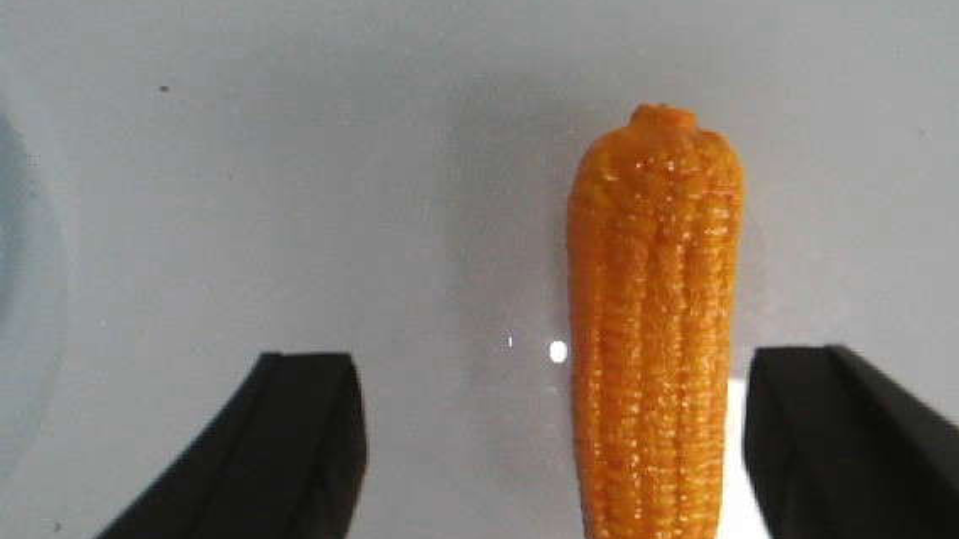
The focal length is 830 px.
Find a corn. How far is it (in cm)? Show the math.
Pixel: (654, 200)
Edges: (573, 353), (728, 364)
Size in the image = sqrt((728 - 573)^2 + (364 - 353)^2) = 155 px
Actual size: about 4.0 cm
Distance from the camera = focal length * actual size / size in the image = 830 * 4.0 / 155 = 21.4 cm
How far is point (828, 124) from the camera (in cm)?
24.9
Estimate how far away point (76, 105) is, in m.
0.267
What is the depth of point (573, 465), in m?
0.255
